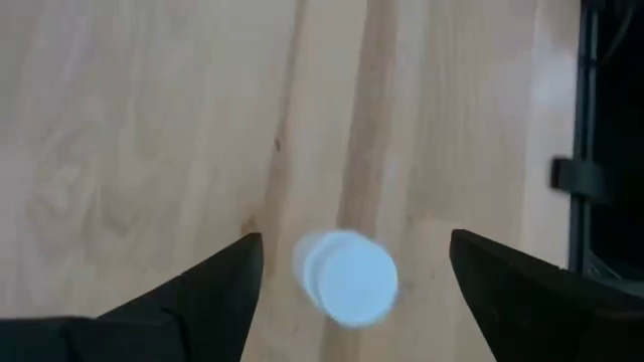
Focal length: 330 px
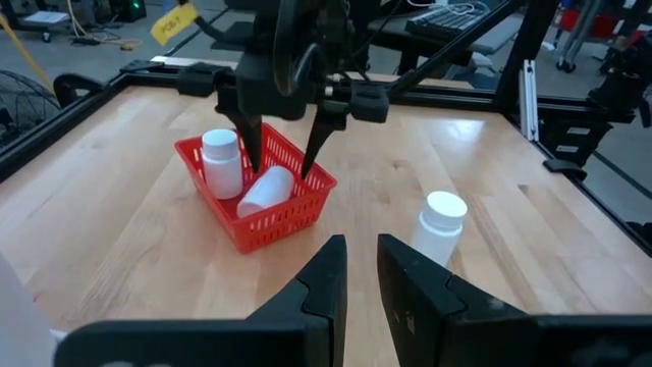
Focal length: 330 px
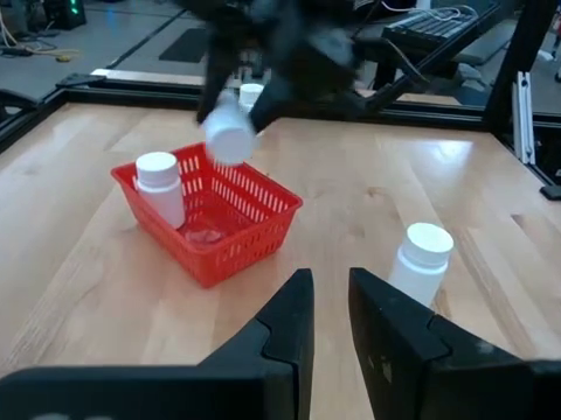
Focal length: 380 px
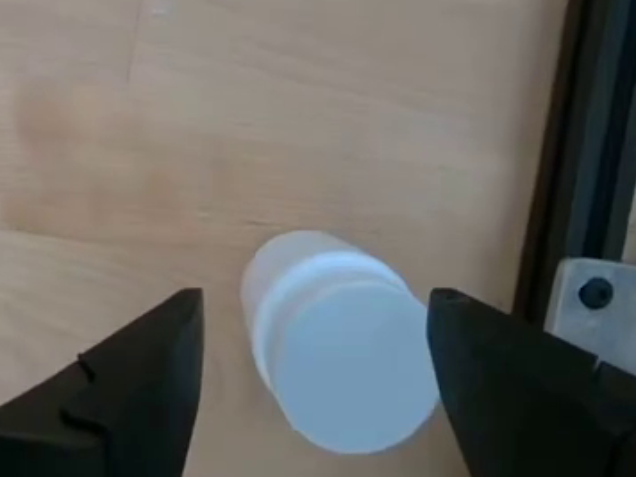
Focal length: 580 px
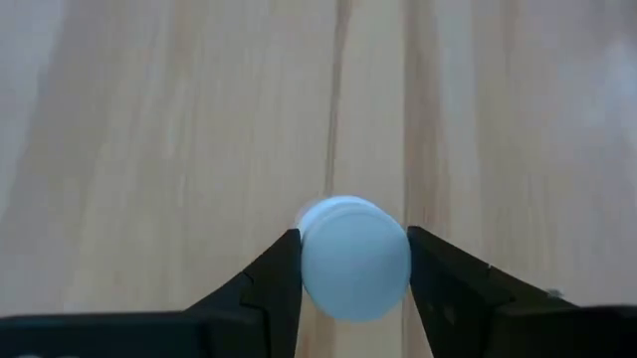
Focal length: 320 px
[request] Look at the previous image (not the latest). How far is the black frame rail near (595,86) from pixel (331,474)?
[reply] approximately 150 millimetres
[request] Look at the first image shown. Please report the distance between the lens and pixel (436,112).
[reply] approximately 249 millimetres
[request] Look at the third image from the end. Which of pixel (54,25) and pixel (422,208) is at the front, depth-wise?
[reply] pixel (422,208)
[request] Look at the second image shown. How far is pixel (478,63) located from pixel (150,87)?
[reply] approximately 764 millimetres
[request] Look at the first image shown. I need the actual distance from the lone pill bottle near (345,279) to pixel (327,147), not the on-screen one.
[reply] approximately 104 millimetres
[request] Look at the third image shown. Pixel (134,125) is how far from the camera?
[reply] approximately 578 millimetres
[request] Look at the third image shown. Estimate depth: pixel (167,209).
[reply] approximately 361 millimetres
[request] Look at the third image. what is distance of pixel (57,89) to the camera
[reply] approximately 628 millimetres
